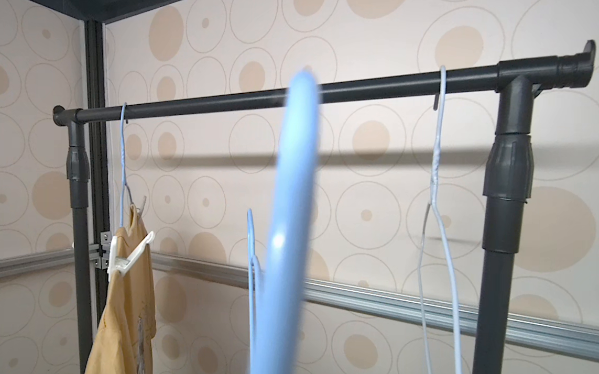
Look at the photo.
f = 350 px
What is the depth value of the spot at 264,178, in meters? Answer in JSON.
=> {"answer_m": 0.664}
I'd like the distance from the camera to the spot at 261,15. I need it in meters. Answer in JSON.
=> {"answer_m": 0.652}
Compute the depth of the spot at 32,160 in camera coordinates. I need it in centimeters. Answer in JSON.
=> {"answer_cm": 70.3}
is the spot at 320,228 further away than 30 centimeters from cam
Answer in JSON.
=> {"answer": true}
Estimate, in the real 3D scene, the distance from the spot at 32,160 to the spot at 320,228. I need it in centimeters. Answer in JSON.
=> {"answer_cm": 63.5}
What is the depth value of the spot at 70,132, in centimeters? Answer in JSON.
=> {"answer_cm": 51.4}
